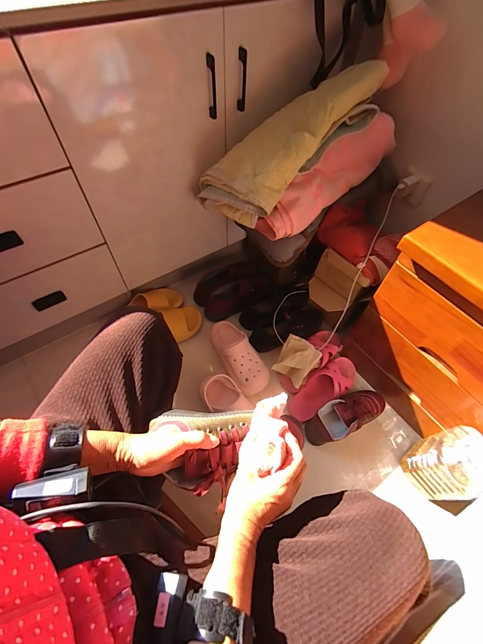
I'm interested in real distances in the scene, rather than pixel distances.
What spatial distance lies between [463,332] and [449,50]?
686mm

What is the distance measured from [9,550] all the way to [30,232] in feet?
2.144

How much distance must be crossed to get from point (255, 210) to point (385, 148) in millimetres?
366

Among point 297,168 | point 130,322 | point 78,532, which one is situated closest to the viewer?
point 78,532

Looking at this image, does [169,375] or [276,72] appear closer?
[169,375]

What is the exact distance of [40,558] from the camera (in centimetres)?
22.8

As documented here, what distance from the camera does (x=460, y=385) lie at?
65.2 cm

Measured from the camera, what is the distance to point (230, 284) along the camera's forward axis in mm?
1014

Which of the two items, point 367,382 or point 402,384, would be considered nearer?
point 402,384

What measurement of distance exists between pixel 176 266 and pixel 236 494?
79.4 cm

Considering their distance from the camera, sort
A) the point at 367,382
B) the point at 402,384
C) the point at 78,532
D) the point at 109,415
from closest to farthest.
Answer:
the point at 78,532 < the point at 109,415 < the point at 402,384 < the point at 367,382

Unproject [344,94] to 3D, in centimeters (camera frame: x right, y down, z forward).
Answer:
(22.6, -50.0, 65.8)

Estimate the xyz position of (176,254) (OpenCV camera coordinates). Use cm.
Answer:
(-21.5, -22.4, 98.9)

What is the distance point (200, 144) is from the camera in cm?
80.3

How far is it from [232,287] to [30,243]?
1.845 feet

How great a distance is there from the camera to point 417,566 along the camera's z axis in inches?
12.90

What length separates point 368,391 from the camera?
0.881 meters

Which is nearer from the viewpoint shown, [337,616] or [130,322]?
[337,616]

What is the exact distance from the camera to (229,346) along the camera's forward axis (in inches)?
34.06

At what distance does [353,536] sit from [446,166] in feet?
3.273

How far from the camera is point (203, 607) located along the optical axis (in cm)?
27.8

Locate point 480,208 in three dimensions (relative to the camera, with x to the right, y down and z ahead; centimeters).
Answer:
(49.4, -23.5, 62.0)

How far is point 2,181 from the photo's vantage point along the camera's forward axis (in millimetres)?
570
